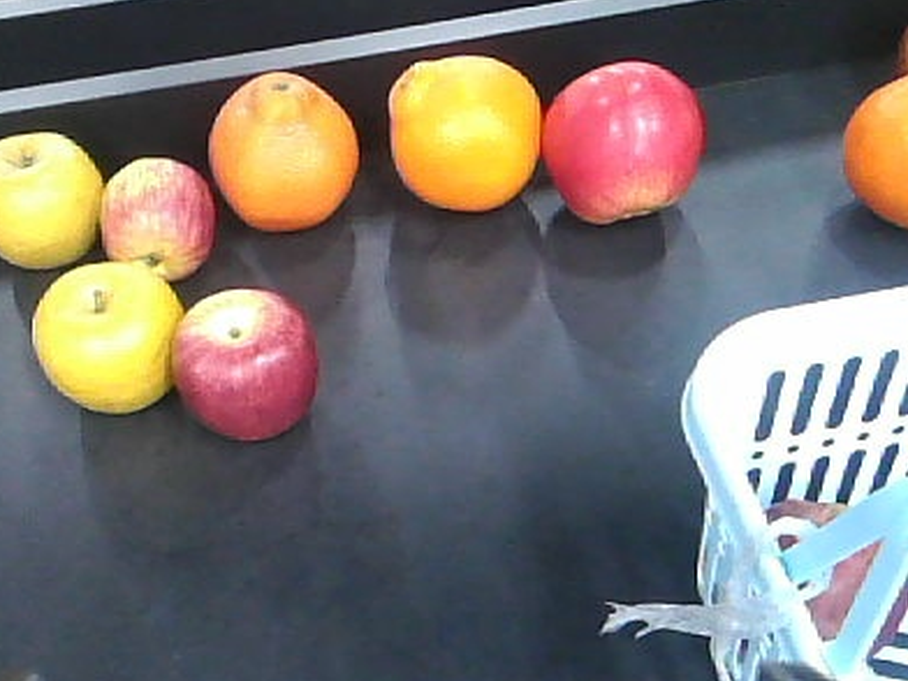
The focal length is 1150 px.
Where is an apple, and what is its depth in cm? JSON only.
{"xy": [626, 126], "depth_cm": 65.2}
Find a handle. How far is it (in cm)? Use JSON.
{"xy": [904, 513], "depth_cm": 32.5}
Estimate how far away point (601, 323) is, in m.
0.669
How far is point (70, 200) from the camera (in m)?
0.685
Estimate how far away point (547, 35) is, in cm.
74.5
